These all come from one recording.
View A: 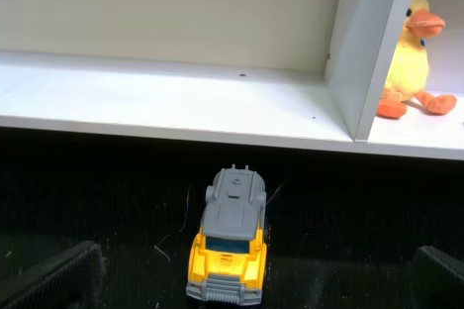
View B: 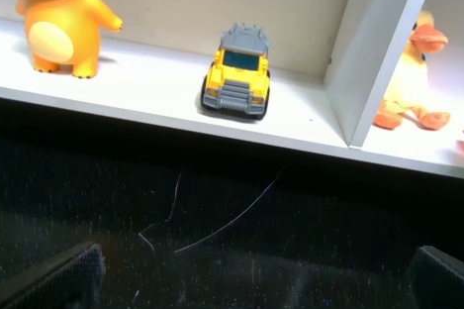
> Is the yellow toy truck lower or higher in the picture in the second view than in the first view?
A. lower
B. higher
B. higher
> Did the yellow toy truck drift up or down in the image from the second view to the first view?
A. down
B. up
A. down
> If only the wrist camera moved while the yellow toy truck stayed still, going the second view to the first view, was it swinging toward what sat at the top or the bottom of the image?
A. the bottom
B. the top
B. the top
